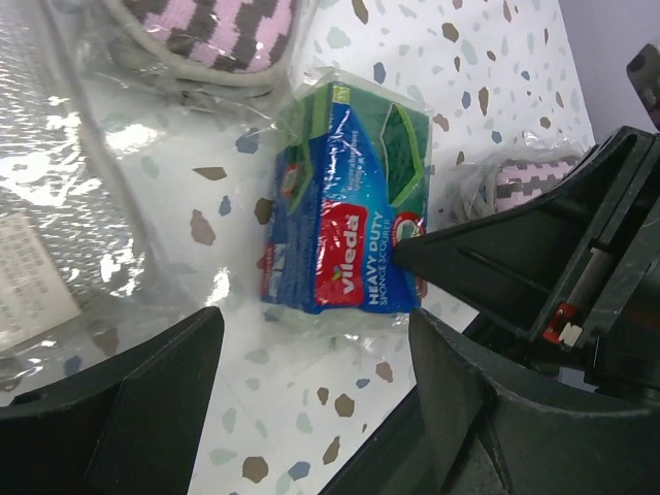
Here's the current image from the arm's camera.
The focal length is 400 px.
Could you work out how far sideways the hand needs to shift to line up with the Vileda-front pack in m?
0.017 m to the right
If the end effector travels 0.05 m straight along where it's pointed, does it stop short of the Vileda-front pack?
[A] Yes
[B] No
[A]
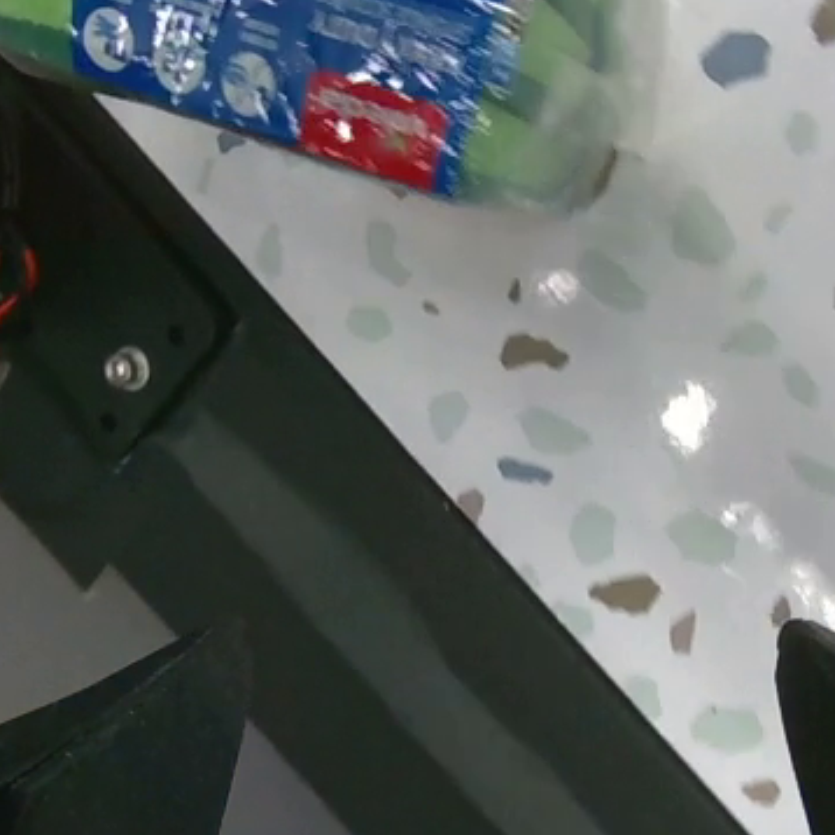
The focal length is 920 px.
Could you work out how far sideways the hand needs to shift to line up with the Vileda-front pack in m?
0.004 m to the left
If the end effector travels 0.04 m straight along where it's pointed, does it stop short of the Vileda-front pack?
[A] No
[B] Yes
[B]
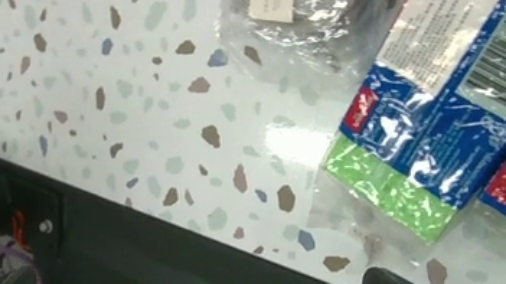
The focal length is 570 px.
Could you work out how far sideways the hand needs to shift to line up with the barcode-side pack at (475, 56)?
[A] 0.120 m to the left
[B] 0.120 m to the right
[B]
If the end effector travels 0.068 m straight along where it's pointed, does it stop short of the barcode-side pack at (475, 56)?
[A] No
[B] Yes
[B]
